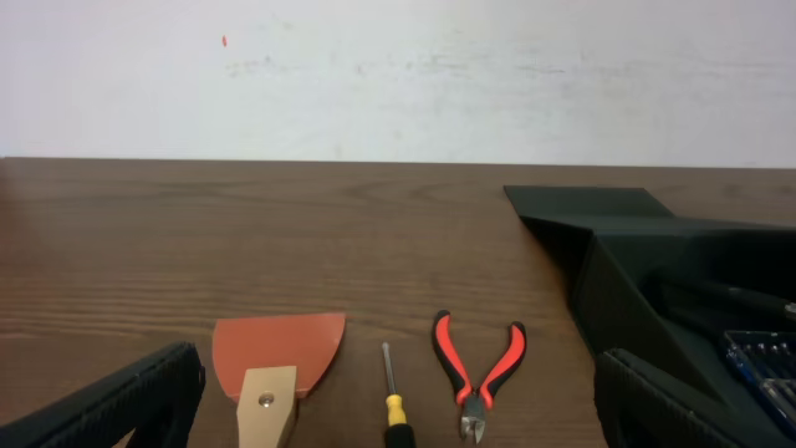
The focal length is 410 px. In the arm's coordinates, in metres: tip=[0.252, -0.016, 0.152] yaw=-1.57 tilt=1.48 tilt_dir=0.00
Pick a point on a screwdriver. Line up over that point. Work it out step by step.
Screwdriver: pixel (396, 422)
Going straight down, the gripper lands: below the image
Gap right in the image ≈ 0.002 m
Gap up in the image ≈ 0.086 m
Image right, in the arm's axes = (cos(yaw), sin(yaw)) = (cos(-1.57), sin(-1.57)) = (0.001, -1.000)
Image up, in the arm's axes = (-sin(yaw), cos(yaw)) = (1.000, 0.001)
Move = gap right × image right + gap up × image up = 0.002 × (0.001, -1.000) + 0.086 × (1.000, 0.001) = (0.086, -0.002) m
New position = tip + move = (0.252, -0.016) + (0.086, -0.002) = (0.338, -0.018) m
Length of the move = √(0.086² + (-0.002)²) = 0.086 m
Already lined up (within 0.02 m)? 0.086 ≥ 0.02, so no
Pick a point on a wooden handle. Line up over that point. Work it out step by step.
Wooden handle: pixel (266, 402)
Going straight down, the gripper lands: below the image
Gap right in the image ≈ -0.081 m
Gap up in the image ≈ 0.097 m
Image right, in the arm's axes = (cos(yaw), sin(yaw)) = (cos(-1.57), sin(-1.57)) = (0.001, -1.000)
Image up, in the arm's axes = (-sin(yaw), cos(yaw)) = (1.000, 0.001)
Move = gap right × image right + gap up × image up = -0.081 × (0.001, -1.000) + 0.097 × (1.000, 0.001) = (0.097, 0.081) m
New position = tip + move = (0.252, -0.016) + (0.097, 0.081) = (0.349, 0.065) m
Length of the move = √(0.097² + 0.081²) = 0.126 m
Already lined up (within 0.02 m)? 0.126 ≥ 0.02, so no
